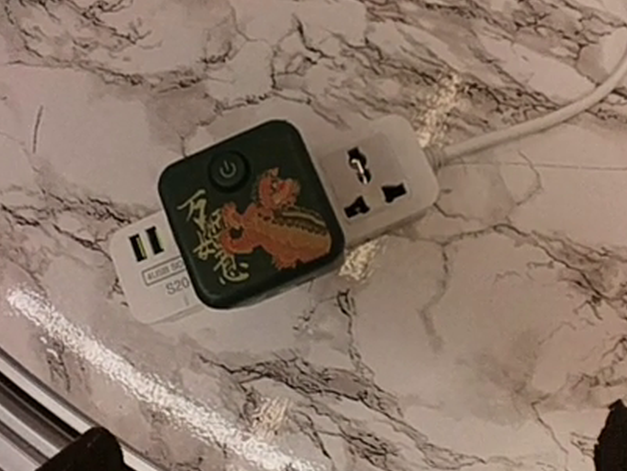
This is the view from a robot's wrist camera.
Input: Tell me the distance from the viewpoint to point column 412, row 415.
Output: 26.6 cm
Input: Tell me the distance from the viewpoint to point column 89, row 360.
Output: 27.6 cm
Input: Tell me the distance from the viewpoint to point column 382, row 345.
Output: 27.1 cm
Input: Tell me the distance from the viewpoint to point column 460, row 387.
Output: 26.6 cm
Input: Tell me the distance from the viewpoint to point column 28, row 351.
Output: 27.8 cm
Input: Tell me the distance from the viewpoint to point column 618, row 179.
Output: 27.3 cm
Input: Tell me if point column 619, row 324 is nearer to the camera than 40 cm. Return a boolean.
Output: true
